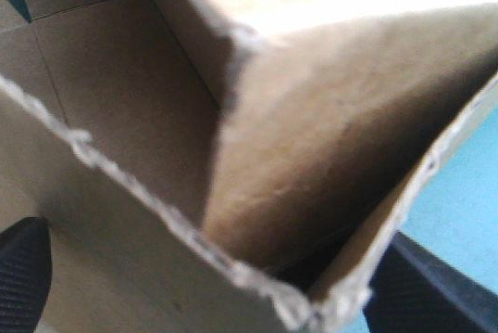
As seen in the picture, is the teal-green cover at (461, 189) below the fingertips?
No.
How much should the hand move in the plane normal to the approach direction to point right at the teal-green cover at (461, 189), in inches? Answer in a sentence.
The gripper should go 6.2 inches right and 2.3 inches down.
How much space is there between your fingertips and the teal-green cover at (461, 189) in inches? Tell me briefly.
Approximately 8.8 inches.
